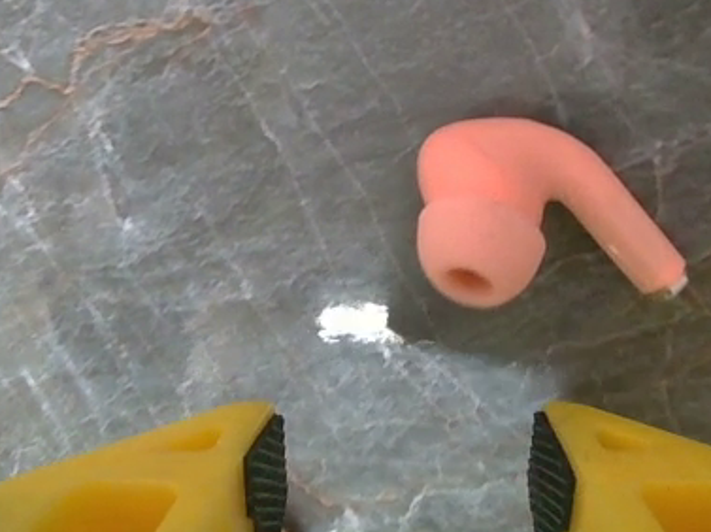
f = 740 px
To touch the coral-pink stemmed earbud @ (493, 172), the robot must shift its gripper 1 cm to the right, 4 cm up and 0 cm forward.
